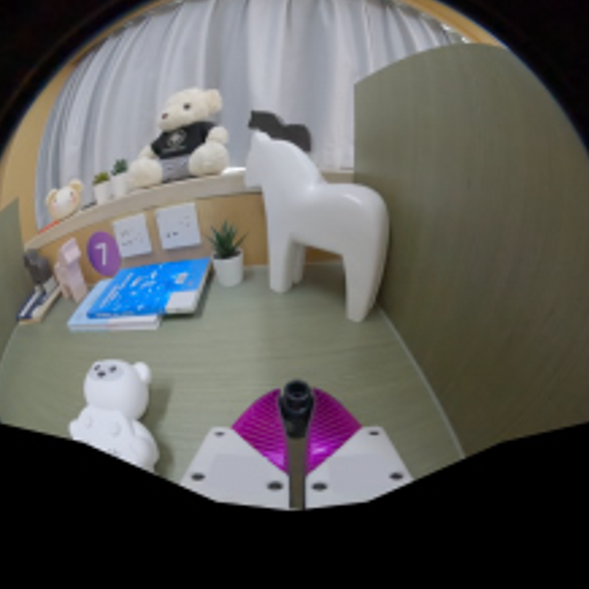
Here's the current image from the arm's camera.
distant one of the surface at (x=395, y=468), the surface at (x=409, y=374)	surface at (x=409, y=374)
the surface at (x=395, y=468)–the surface at (x=479, y=225) distance (cm)	19.3
camera-nearest of the surface at (x=222, y=263) and the surface at (x=479, y=225)	surface at (x=479, y=225)
distance the surface at (x=279, y=430) to the surface at (x=222, y=263) (cm)	34.3
greater camera distance (the surface at (x=114, y=395), the surface at (x=385, y=114))	surface at (x=385, y=114)
